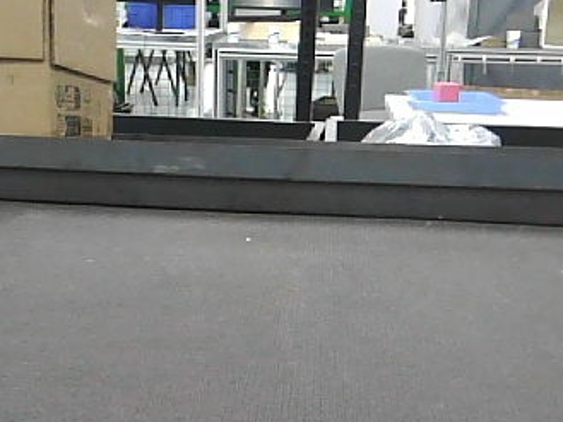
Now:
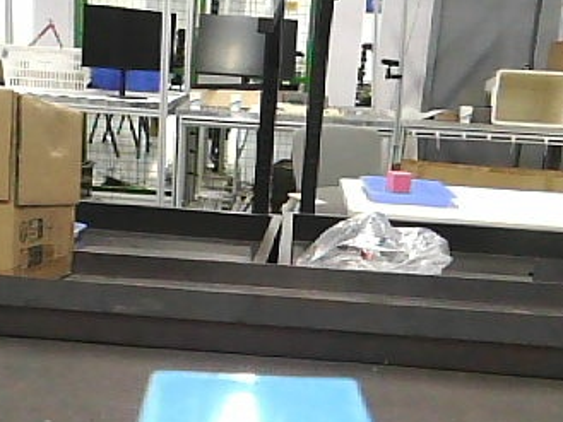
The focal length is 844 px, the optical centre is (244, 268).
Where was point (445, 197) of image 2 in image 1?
[495, 105]
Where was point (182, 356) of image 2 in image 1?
[227, 215]
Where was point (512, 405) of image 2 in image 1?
out of view
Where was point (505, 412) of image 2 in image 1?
out of view
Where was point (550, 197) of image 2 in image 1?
out of view
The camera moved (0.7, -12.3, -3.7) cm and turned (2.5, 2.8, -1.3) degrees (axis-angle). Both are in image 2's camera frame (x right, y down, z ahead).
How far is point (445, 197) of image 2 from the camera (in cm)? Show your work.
Match in image 1: (495, 105)
Lens distortion: small
Corrected for the turn = (495, 105) rotated by (-2.5, -2.8, 1.3) degrees = (452, 150)
Shift in y = 150 - 197 = -47 px
Pixels from centre = 150 - 268 = -118 px
Depth = (focal length × move down - pixels from centre × move ahead) / shift = (844 × (-12.3) - (-118) × (-3.7)) / (-47) = (-10381.2 - 436.6) / (-47) = -10817.8 / (-47) = 230.2 cm
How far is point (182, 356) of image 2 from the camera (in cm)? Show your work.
Match in image 1: (227, 215)
Lens distortion: small
Corrected for the turn = (227, 215) rotated by (-2.5, -2.8, 1.3) degrees = (187, 251)
Shift in y = 251 - 356 = -105 px
Pixels from centre = 251 - 268 = -17 px
Depth = (focal length × move down - pixels from centre × move ahead) / shift = (844 × (-12.3) - (-17) × (-3.7)) / (-105) = (-10381.2 - 62.9) / (-105) = -10444.1 / (-105) = 99.5 cm
